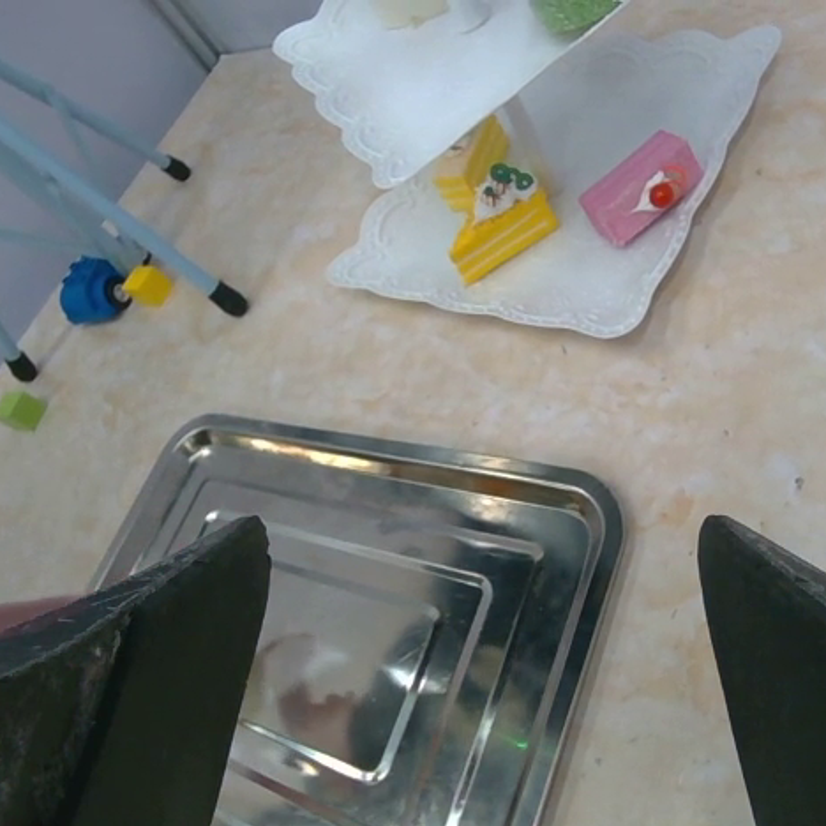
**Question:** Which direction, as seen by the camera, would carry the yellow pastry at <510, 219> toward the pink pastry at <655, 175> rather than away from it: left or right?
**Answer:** Right

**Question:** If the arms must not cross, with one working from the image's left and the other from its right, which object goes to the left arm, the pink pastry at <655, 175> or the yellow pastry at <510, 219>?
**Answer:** The yellow pastry

